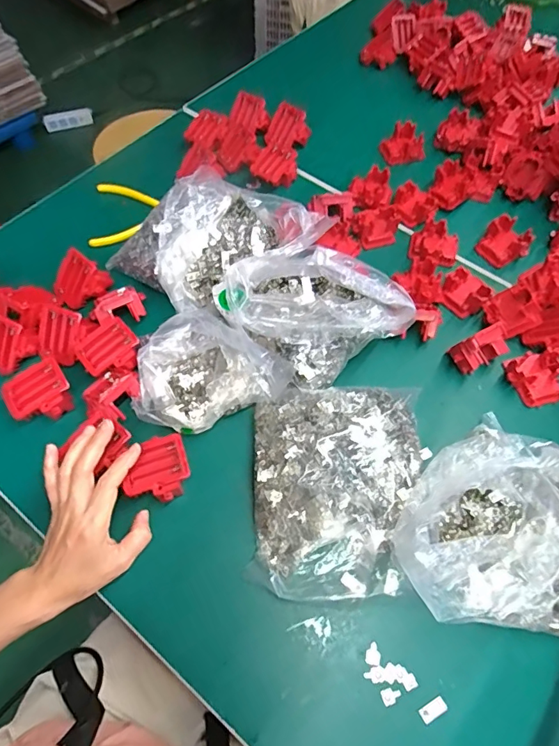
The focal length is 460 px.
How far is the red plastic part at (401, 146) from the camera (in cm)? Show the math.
Endpoints: (378, 146), (423, 146)
Real size ≈ 7.4 cm
Size in pixels = 423 − 378 = 45 px
Depth = focal length × real size / size in pixels = 460 × 7.4 / 45 = 75.6 cm
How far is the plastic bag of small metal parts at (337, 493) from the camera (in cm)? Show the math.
Endpoints: (337, 387), (337, 601)
Real size ≈ 21.8 cm
Size in pixels = 601 − 387 = 214 px
Depth = focal length × real size / size in pixels = 460 × 21.8 / 214 = 46.9 cm
